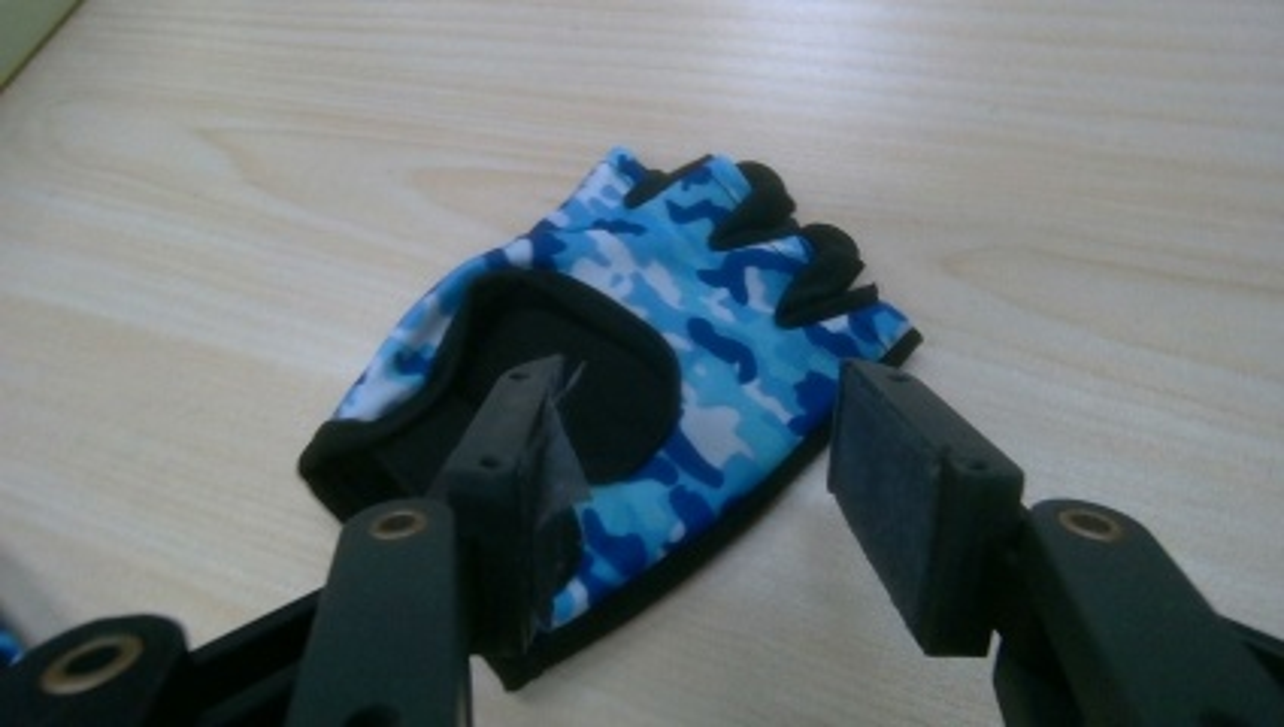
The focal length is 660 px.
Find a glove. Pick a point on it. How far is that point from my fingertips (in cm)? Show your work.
Where the fingertips would meet: pixel (692, 402), depth ~ 11.2 cm
Glove: pixel (670, 286), depth ~ 14.8 cm
Ahead = object depth - fingertip depth = 14.8 - 11.2 = 3.6 cm
Right of the fingertips ~ -0.2 cm
Down from the fingertips ~ -2.4 cm
Distance = sqrt(ahead**2 + right**2 + down**2) = sqrt(3.6**2 + (-0.2)**2 + (-2.4)**2) = 4.3 cm
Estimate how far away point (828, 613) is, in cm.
12.6
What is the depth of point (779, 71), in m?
0.189
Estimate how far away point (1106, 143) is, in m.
0.162
